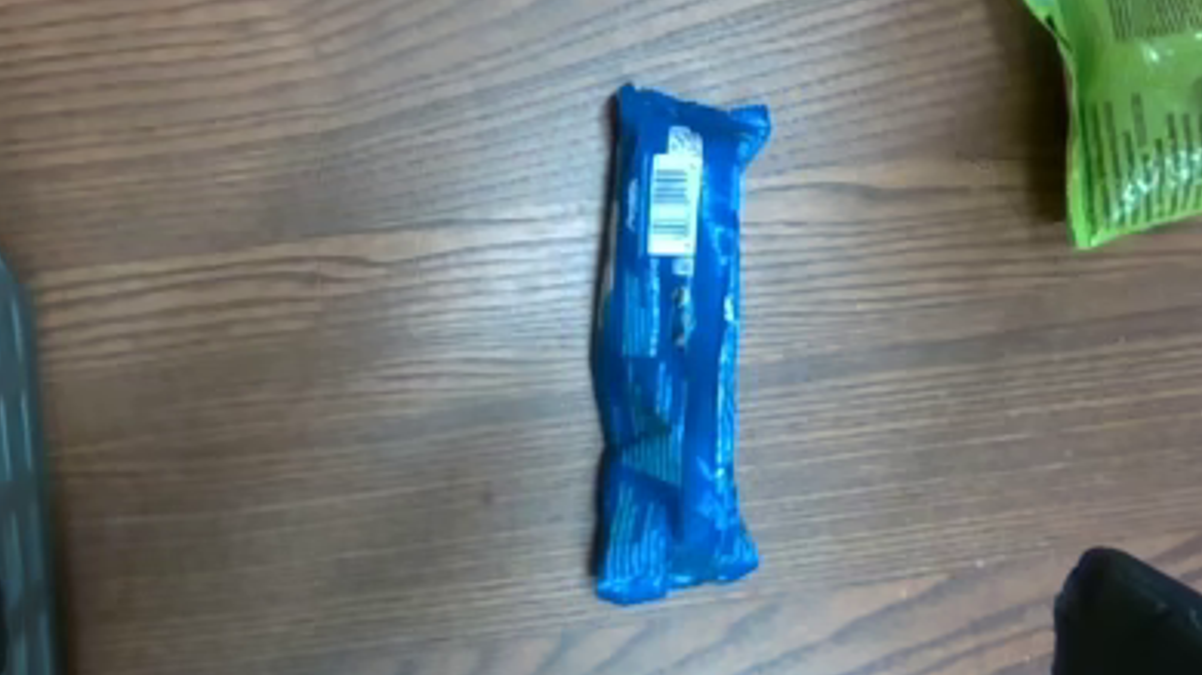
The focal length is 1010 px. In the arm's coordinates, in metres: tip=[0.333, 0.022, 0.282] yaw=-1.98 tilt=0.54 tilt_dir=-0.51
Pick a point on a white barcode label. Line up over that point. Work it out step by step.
White barcode label: at (673, 167)
Spot straight below the gripper: (465, 398)
Gap right in the picture ≈ 0.075 m
Gap up in the picture ≈ 0.087 m
Picture right, in the arm's axes = (cos(yaw), sin(yaw)) = (cos(-1.98), sin(-1.98)) = (-0.398, -0.917)
Picture up, in the arm's axes = (-sin(yaw), cos(yaw)) = (0.917, -0.398)
Move = gap right × picture right + gap up × picture up = 0.075 × (-0.398, -0.917) + 0.087 × (0.917, -0.398) = (0.050, -0.103) m
Target = tip + move = (0.333, 0.022) + (0.050, -0.103) = (0.383, -0.081) m
Distance to move = √(0.050² + (-0.103)²) = 0.114 m
Lined up to begin with (within 0.02 m)? 0.114 ≥ 0.02, so no
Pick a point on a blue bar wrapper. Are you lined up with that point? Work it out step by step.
Blue bar wrapper: at (673, 540)
Spot straight below the gripper: (465, 398)
Gap right in the picture ≈ 0.077 m
Gap up in the picture ≈ -0.049 m
Picture right, in the arm's axes = (cos(yaw), sin(yaw)) = (cos(-1.98), sin(-1.98)) = (-0.398, -0.917)
Picture up, in the arm's axes = (-sin(yaw), cos(yaw)) = (0.917, -0.398)
Move = gap right × picture right + gap up × picture up = 0.077 × (-0.398, -0.917) + (-0.049) × (0.917, -0.398) = (-0.076, -0.051) m
Target = tip + move = (0.333, 0.022) + (-0.076, -0.051) = (0.257, -0.029) m
Distance to move = √((-0.076)² + (-0.051)²) = 0.092 m
Lined up (within 0.02 m)? 0.092 ≥ 0.02, so no
